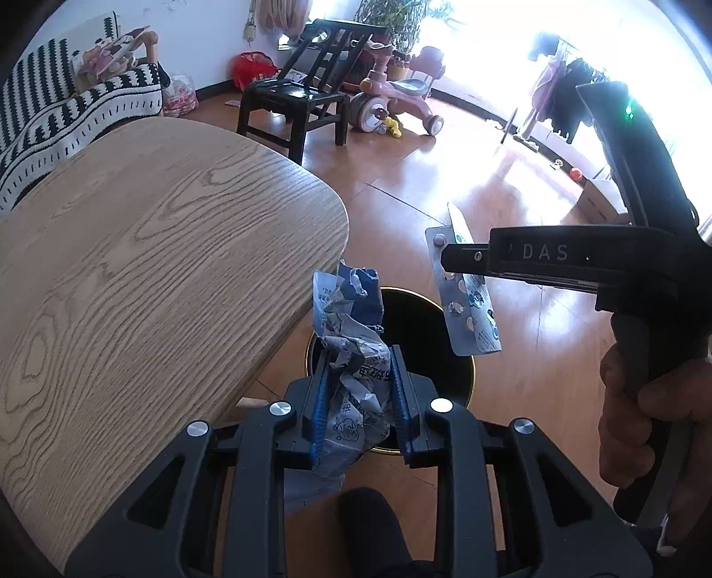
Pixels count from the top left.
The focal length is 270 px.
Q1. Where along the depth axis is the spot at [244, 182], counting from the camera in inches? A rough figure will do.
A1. 9 inches

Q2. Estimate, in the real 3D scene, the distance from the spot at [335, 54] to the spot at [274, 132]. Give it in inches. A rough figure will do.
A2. 20 inches

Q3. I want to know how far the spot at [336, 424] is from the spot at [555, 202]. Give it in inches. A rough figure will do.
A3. 82 inches

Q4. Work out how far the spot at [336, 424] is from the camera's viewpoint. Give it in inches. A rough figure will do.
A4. 4 inches

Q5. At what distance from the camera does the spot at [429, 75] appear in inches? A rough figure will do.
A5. 49 inches

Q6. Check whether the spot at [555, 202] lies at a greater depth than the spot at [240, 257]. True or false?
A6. true

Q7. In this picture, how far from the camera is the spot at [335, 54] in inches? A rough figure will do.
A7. 36 inches

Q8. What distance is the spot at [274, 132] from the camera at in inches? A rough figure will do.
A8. 47 inches

